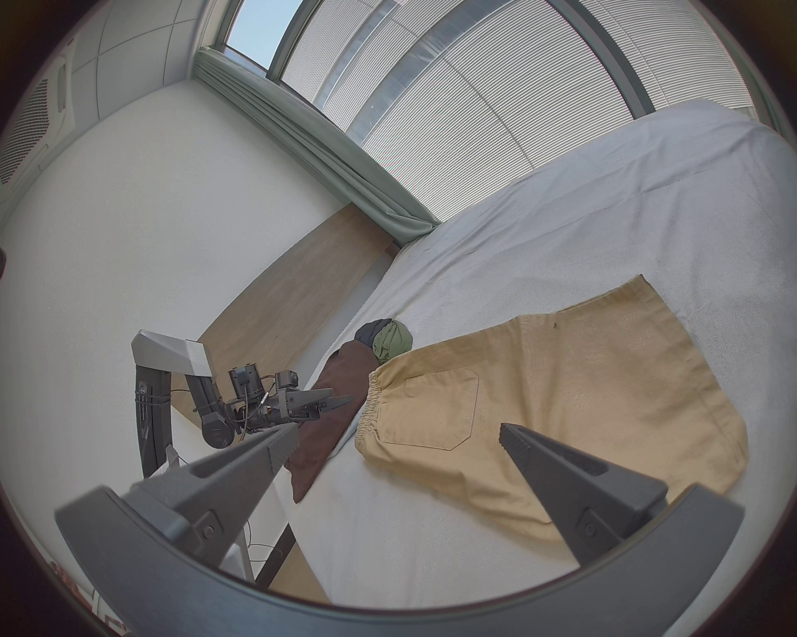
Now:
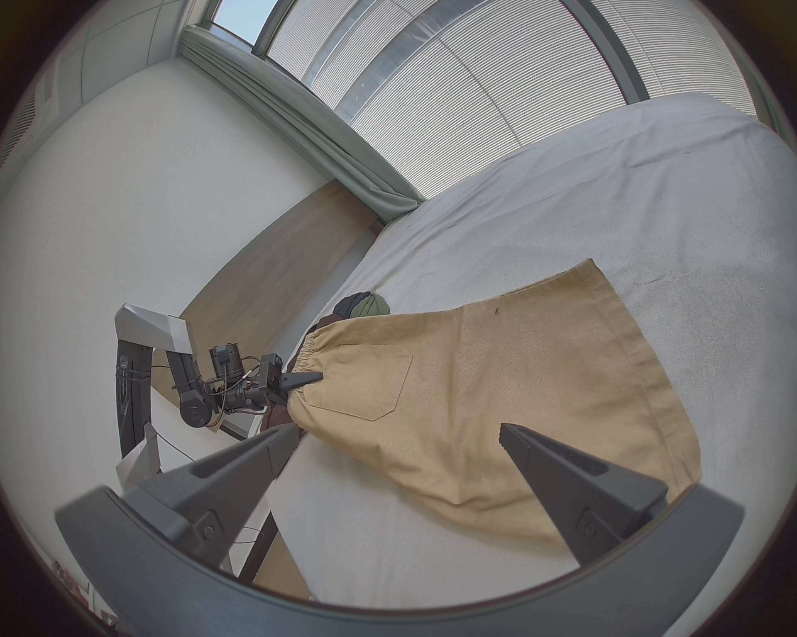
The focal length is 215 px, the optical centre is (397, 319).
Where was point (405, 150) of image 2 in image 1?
[419, 174]
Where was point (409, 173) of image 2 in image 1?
[423, 197]
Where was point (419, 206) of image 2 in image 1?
[435, 229]
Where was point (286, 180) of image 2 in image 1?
[304, 204]
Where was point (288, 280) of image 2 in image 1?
[308, 304]
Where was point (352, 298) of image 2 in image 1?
[373, 324]
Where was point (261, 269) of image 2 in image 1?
[281, 292]
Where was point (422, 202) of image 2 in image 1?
[437, 225]
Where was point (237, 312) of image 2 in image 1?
[258, 334]
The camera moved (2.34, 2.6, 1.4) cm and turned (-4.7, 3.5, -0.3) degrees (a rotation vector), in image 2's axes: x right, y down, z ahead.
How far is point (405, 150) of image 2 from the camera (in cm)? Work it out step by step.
Match in image 1: (419, 174)
Lens distortion: too large to triangulate
Depth ≈ 101.5 cm
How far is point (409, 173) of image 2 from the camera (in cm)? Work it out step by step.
Match in image 1: (423, 197)
Lens distortion: too large to triangulate
Depth ≈ 112.1 cm
